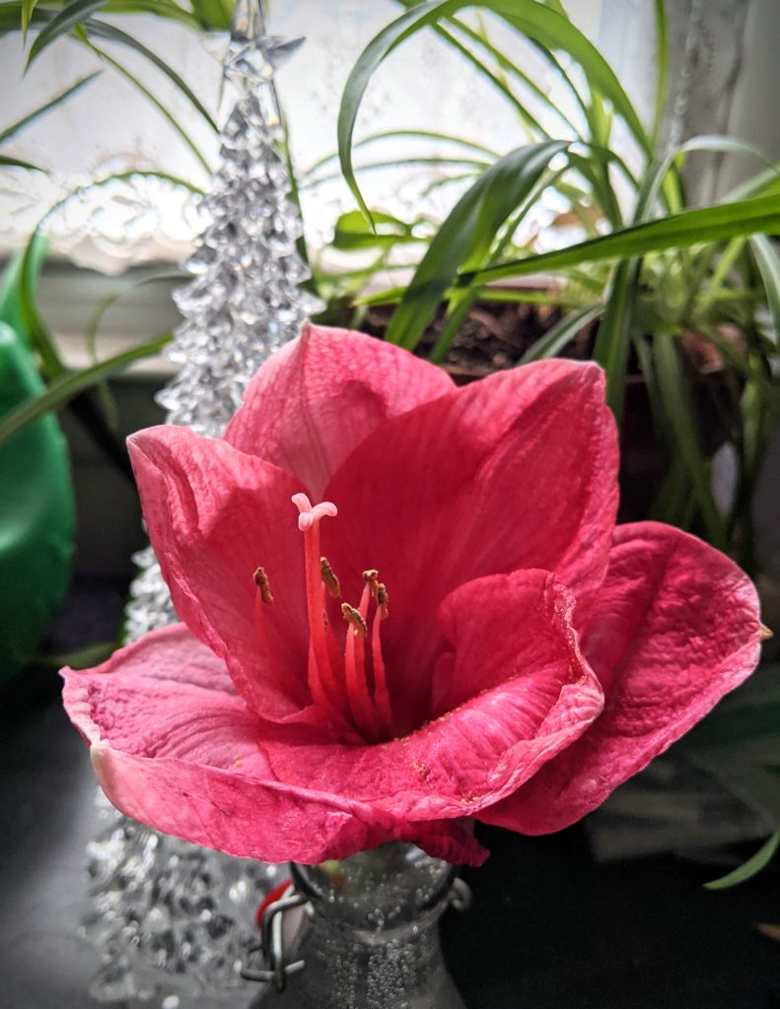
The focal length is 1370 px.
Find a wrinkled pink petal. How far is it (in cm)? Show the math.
Pixel: (215, 764)
Endpoints: (64, 673), (479, 860)
Span in pixels = √((479 - 64)² + (860 - 673)²) = 455 px
Physical span ≈ 9.2 cm
Distance = focal length × physical span / span in pixels = 1370 × 9.2 / 455 = 27.7 cm
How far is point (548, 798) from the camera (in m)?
0.285
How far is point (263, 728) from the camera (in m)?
0.304
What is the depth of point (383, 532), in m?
0.333
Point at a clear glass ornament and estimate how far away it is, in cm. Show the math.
Pixel: (209, 395)
Endpoints: (160, 1003), (258, 0)
Span in pixels = √((258 - 160)² + (1003 - 0)²) = 1008 px
Physical span ≈ 28.6 cm
Distance = focal length × physical span / span in pixels = 1370 × 28.6 / 1008 = 38.9 cm
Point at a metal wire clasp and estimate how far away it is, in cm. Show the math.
Pixel: (275, 943)
Endpoints: (268, 981), (290, 883)
Span in pixels = √((290 - 268)² + (981 - 883)²) = 100 px
Physical span ≈ 2.7 cm
Distance = focal length × physical span / span in pixels = 1370 × 2.7 / 100 = 37.0 cm
